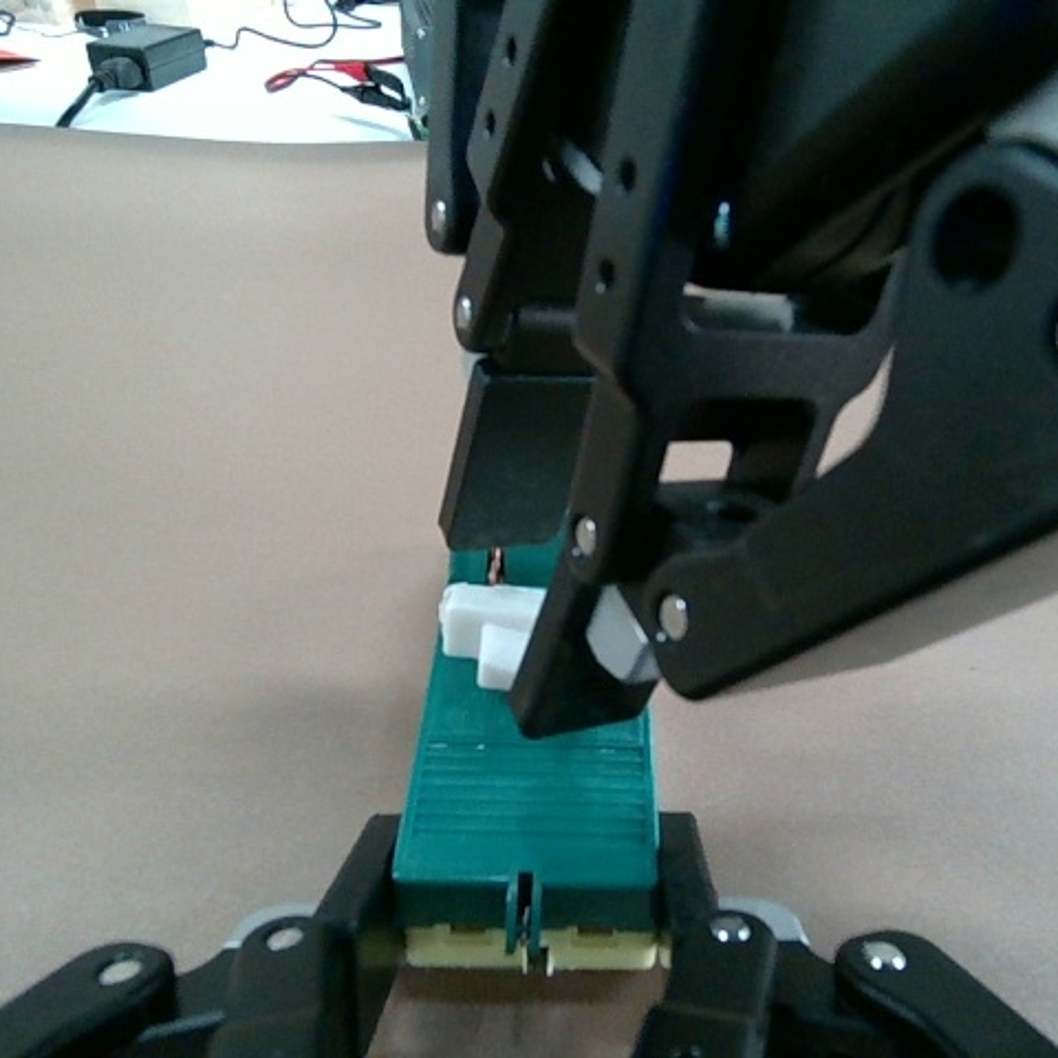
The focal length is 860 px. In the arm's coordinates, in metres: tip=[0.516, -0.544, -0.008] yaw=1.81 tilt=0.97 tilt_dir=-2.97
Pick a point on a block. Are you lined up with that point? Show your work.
Block: at (534, 783)
Going straight down, the gripper lands at: (532, 861)
Offset right in the picture ≈ 0.000 m
Offset up in the picture ≈ -0.002 m
Picture right, in the arm's axes = (cos(yaw), sin(yaw)) = (cos(1.81), sin(1.81)) = (-0.237, 0.972)
Picture up, in the arm's axes = (-sin(yaw), cos(yaw)) = (-0.972, -0.237)
Move = offset right * picture right + offset up * picture up = 0.000 * (-0.237, 0.972) + (-0.002) * (-0.972, -0.237) = (0.002, 0.000) m
Target = tip + move = (0.516, -0.544) + (0.002, 0.000) = (0.518, -0.544) m
Distance to move = sqrt(0.002^2 + 0.000^2) = 0.002 m
Lined up (within 0.02 m)? 0.002 < 0.02, so yes
